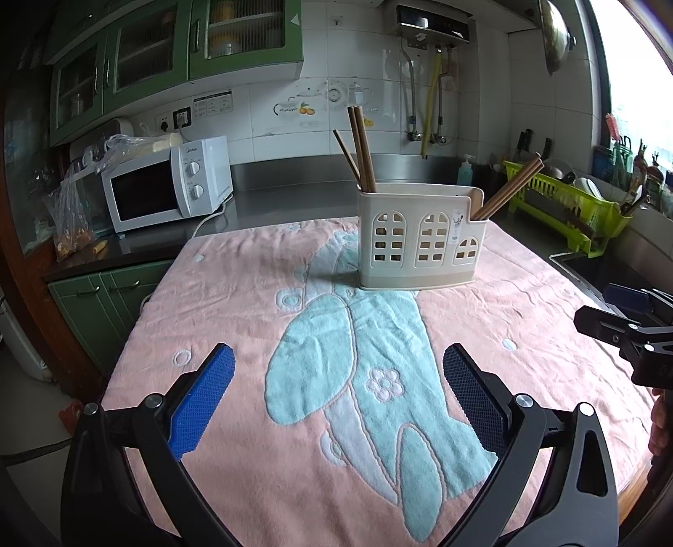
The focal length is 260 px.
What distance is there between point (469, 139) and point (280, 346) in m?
1.23

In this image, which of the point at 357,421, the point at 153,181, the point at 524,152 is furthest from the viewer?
the point at 524,152

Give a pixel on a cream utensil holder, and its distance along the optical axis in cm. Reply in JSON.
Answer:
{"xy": [420, 240], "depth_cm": 33.5}

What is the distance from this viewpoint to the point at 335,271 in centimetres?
42.5

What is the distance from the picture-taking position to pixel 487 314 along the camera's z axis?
318 mm

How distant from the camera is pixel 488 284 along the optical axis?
0.37 meters

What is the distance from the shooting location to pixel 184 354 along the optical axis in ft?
0.87

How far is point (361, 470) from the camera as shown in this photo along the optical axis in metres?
0.17

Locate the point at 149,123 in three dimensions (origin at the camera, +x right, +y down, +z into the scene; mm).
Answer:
(-845, -659, 777)

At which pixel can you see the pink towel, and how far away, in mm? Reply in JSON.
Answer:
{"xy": [219, 303], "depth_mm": 353}

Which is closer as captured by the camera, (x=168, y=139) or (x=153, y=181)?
(x=153, y=181)

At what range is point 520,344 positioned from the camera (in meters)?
0.27

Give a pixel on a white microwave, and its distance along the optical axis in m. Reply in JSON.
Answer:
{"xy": [168, 185], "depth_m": 0.655}

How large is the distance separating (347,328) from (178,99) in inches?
44.70

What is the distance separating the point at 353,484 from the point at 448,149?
1.34m

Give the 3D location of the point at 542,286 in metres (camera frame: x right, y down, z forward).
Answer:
(0.361, 0.026, 0.357)

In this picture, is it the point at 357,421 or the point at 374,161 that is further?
the point at 374,161

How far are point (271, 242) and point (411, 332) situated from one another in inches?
13.65

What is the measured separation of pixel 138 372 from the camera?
0.754 feet

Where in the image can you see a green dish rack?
(567, 206)

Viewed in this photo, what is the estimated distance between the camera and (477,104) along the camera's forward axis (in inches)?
34.52
